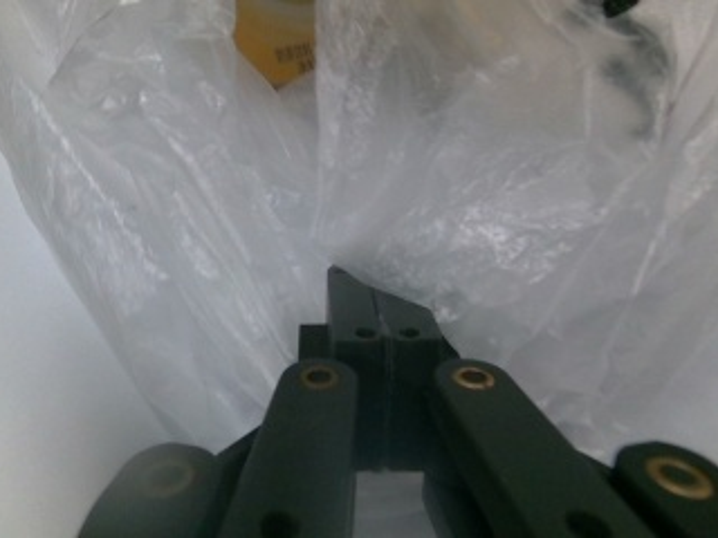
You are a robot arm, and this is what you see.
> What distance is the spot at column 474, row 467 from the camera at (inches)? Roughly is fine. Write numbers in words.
Two inches
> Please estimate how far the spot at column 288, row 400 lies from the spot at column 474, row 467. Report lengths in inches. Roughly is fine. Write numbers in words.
One inch
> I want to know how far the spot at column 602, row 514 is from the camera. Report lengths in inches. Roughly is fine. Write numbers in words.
Two inches
